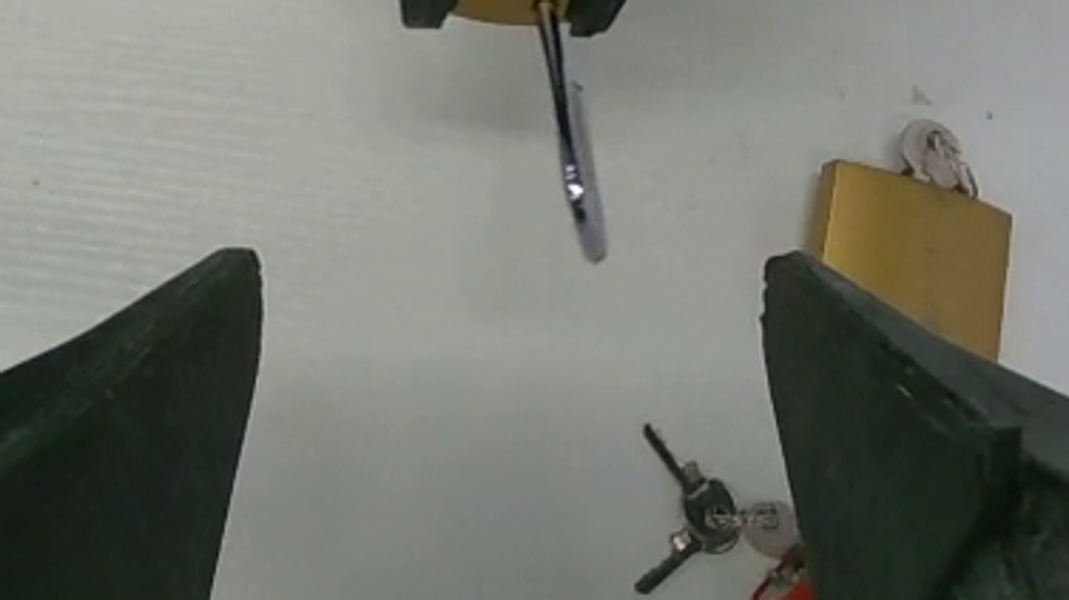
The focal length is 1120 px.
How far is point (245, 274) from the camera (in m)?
0.146
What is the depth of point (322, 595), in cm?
24.9
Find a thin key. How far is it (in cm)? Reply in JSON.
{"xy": [683, 544], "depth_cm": 27.1}
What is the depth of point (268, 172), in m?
0.276
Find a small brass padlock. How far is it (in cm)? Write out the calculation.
Pixel: (911, 231)
Endpoints: (830, 162), (1006, 272)
Size in the image = √((1006 - 830)² + (272 - 162)²) = 208 px
True size ≈ 5.8 cm
Depth = focal length · true size / size in the image = 1120 · 5.8 / 208 = 31.2 cm
